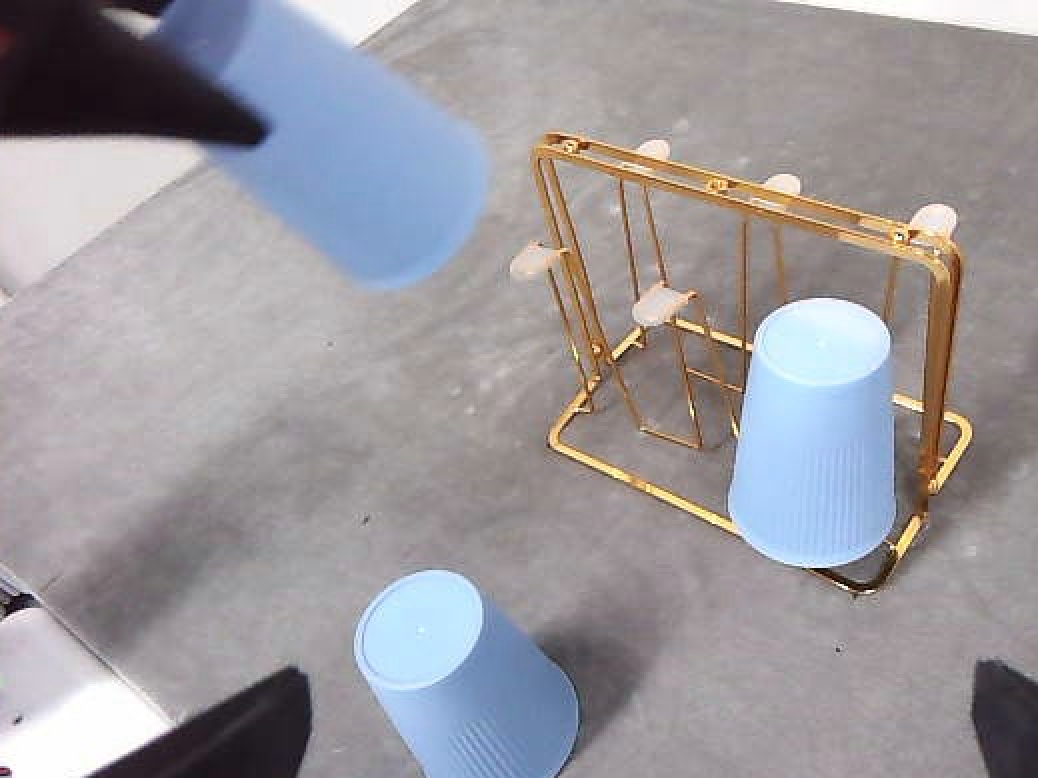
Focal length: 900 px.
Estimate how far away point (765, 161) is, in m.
0.707
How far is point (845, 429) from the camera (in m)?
0.370
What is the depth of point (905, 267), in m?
0.604
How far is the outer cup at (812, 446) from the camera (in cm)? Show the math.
Actual size ~ 12.2 cm
Opposite edges: (812, 301), (812, 567)
Apparent size = 567 - 301 = 266 px
Depth = focal length * actual size / apparent size = 900 * 12.2 / 266 = 41.3 cm
